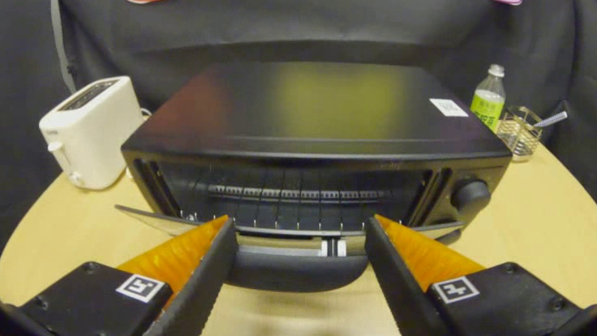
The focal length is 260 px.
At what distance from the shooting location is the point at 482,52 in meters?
0.546

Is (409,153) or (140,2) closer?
(409,153)

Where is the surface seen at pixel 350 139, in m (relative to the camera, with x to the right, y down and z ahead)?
(0.038, -0.023, 0.186)

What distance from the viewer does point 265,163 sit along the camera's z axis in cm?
17.5

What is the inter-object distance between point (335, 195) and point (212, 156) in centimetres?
20.5

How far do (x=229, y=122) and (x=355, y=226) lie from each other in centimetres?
21.0

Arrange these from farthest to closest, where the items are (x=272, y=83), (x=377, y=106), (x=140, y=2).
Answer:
1. (x=140, y=2)
2. (x=272, y=83)
3. (x=377, y=106)

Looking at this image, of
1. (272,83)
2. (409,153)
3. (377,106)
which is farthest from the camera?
(272,83)

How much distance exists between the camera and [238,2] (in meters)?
0.482

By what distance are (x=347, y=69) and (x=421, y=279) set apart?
1.027ft

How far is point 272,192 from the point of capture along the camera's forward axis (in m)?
0.348

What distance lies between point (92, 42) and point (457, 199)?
919 millimetres

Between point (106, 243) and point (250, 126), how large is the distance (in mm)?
326

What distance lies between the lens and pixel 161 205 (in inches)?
9.68

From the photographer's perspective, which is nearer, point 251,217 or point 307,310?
point 307,310

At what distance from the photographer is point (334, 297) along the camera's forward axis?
10.38 inches

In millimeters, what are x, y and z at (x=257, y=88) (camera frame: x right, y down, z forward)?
(-45, -97, 269)

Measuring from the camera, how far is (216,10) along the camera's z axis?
491 millimetres

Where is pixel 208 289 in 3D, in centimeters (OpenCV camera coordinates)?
(-4.0, 6.4, 10.0)

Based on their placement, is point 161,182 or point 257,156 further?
point 161,182

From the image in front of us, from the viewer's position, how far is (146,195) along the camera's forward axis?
23.2 centimetres

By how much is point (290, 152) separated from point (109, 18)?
0.749 metres

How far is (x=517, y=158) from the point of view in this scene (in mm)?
412
